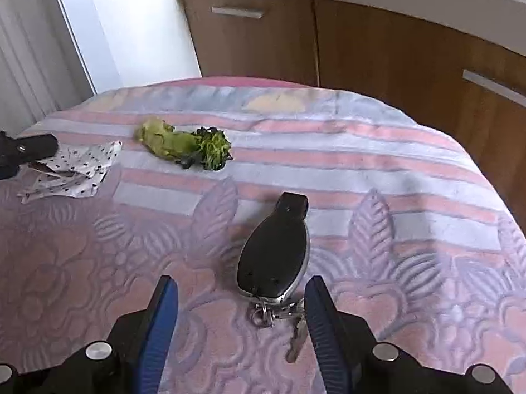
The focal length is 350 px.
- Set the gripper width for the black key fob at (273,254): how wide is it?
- 35 mm
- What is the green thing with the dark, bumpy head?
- It looks like a piece of broccoli.
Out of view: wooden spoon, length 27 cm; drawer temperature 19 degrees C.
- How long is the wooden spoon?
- The wooden spoon is 27 cm long.
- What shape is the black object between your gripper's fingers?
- It is a rounded teardrop shape, narrowing towards one end.
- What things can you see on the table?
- A black fob with a key, a piece of broccoli, a spotted cloth and a patterned tablecloth.
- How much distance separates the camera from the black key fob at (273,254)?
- 184 mm
